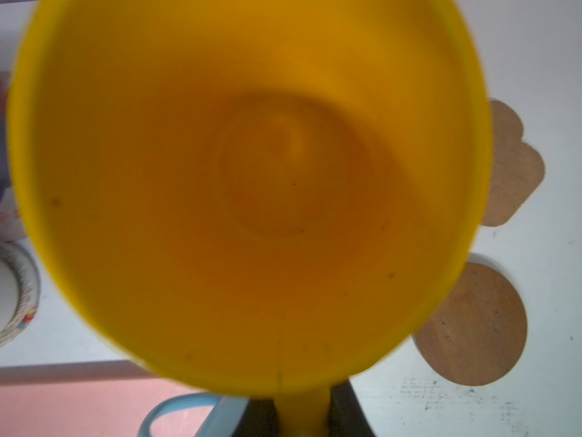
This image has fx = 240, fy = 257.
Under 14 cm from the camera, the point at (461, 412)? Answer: No
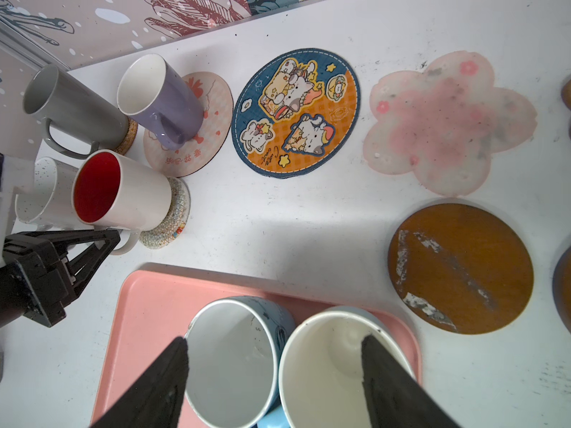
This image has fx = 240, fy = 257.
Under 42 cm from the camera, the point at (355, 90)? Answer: Yes
